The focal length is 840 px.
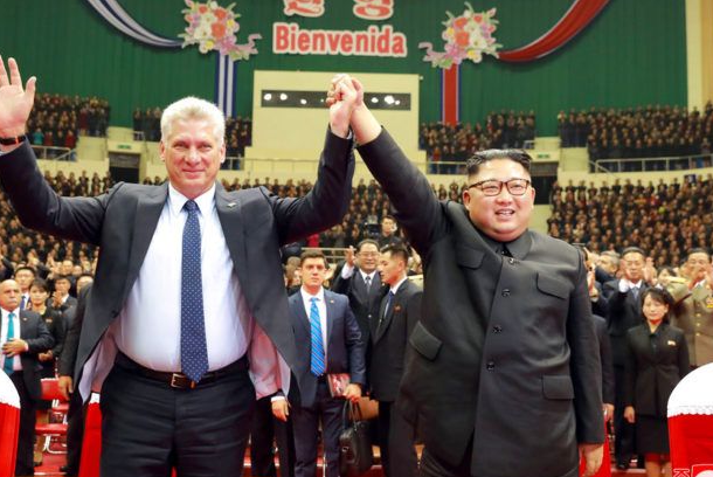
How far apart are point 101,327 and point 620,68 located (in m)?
22.7

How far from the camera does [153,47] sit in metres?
23.3

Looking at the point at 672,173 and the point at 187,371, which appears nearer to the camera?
the point at 187,371

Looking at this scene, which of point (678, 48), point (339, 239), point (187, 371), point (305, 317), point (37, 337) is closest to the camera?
point (187, 371)

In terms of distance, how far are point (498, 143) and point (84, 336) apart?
65.9 ft

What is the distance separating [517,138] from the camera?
70.9 feet

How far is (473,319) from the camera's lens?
217 cm

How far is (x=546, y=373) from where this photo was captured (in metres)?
2.12

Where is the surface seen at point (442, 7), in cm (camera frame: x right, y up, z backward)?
(243, 653, -2349)

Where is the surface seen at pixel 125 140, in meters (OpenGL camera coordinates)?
(-6.06, 2.56, -21.94)

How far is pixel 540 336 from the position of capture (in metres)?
2.14

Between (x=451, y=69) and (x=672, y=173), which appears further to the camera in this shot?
(x=451, y=69)

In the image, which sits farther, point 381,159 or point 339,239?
point 339,239

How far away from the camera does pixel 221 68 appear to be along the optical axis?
76.3 ft

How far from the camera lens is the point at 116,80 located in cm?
2316

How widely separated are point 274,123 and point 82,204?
20.1 metres

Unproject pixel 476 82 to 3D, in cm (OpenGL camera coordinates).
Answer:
(334, 435, -2321)

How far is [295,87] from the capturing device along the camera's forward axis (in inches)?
875

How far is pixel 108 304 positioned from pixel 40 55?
22491 millimetres

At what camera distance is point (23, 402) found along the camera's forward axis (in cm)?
589

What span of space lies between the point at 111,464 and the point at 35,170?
734 millimetres

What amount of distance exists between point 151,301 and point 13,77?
65 centimetres

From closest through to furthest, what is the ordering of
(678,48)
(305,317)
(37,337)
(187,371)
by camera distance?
(187,371)
(305,317)
(37,337)
(678,48)
